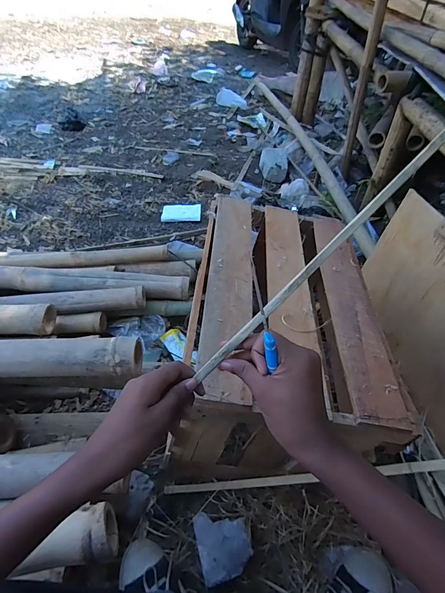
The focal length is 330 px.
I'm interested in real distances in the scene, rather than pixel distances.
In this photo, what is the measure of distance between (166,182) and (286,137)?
826mm

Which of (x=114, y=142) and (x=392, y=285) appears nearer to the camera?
(x=392, y=285)

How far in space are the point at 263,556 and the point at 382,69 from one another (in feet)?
5.229

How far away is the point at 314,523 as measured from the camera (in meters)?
0.647

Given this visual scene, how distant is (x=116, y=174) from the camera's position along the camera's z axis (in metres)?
1.758

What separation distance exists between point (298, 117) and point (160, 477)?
7.500 ft

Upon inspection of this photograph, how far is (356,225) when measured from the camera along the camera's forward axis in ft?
1.055

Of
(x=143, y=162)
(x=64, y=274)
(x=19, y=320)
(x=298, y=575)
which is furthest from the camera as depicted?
(x=143, y=162)

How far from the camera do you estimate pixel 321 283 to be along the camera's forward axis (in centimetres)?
69.1

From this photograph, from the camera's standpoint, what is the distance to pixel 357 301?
669 millimetres

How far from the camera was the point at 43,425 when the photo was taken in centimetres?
79.7

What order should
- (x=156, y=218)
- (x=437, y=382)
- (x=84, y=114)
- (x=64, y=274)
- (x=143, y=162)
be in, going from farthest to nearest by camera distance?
(x=84, y=114) → (x=143, y=162) → (x=156, y=218) → (x=64, y=274) → (x=437, y=382)

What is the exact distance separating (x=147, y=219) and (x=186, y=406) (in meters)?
1.272

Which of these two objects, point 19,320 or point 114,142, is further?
point 114,142

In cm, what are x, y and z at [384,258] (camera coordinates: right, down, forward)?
(48.4, -11.2, 99.2)

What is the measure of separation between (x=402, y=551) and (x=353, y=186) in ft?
5.138

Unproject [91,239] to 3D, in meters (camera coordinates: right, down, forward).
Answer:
(-0.553, -0.240, 1.394)

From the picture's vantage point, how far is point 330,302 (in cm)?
65.1

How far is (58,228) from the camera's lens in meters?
1.432

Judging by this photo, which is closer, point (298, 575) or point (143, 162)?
point (298, 575)

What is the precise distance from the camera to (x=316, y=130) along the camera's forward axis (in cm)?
206.5

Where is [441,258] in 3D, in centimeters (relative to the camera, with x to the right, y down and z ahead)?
(52.3, -9.2, 79.1)

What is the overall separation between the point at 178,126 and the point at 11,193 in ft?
3.835
